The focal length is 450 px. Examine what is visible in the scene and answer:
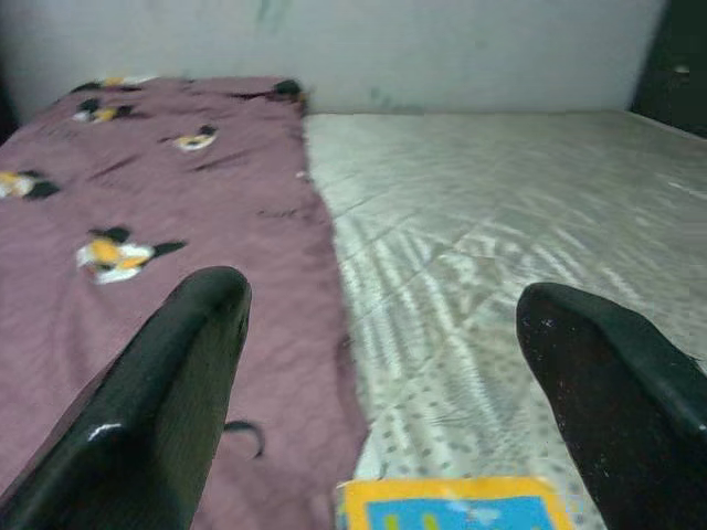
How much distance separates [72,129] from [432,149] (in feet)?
2.544

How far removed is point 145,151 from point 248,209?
327 millimetres

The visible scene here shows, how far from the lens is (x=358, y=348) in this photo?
0.463m

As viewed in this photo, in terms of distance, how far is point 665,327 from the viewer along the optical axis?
1.676 feet

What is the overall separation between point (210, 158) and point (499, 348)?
0.634 meters

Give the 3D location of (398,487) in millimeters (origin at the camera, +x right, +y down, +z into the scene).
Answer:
(29, 161, 321)

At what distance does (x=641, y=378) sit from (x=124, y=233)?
653mm

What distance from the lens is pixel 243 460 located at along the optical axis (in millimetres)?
305

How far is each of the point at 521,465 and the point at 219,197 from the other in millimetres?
563

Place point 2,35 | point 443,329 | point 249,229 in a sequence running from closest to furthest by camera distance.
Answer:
point 443,329 → point 249,229 → point 2,35

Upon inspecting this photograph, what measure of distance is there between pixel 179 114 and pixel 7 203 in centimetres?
46.2

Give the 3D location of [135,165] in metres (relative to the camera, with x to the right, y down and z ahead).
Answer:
(-0.400, -0.179, 0.802)

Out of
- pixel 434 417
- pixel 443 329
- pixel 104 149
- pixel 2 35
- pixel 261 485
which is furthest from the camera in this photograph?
pixel 2 35

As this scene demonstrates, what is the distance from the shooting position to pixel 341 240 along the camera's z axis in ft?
2.154

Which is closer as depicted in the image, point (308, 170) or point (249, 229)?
point (249, 229)

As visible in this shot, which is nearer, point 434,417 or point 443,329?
point 434,417

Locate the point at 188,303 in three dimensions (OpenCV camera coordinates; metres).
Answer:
(-0.030, 0.007, 0.079)

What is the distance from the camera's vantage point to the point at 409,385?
16.57 inches

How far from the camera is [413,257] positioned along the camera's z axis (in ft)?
2.039

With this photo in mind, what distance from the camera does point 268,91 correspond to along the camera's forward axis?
44.27 inches

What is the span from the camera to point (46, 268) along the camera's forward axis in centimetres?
52.4

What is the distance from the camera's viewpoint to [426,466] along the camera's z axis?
1.153ft

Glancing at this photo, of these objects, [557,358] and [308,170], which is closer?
[557,358]
